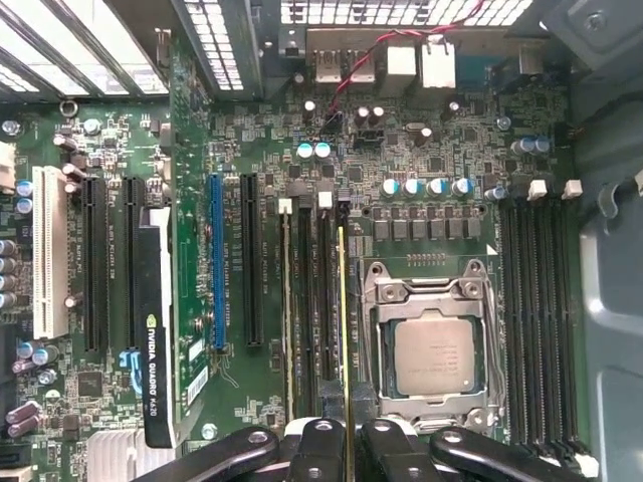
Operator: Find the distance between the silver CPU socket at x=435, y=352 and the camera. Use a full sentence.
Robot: From where the picture was taken, the silver CPU socket at x=435, y=352 is about 213 mm away.
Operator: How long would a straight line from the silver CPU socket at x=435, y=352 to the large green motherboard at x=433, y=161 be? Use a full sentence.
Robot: Measured point to point, the silver CPU socket at x=435, y=352 and the large green motherboard at x=433, y=161 are 106 mm apart.
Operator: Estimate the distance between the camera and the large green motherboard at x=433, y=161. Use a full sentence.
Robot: The camera sees the large green motherboard at x=433, y=161 at a depth of 224 mm.
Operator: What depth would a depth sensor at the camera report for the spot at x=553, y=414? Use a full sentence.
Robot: In camera coordinates, the spot at x=553, y=414 has a depth of 219 mm.
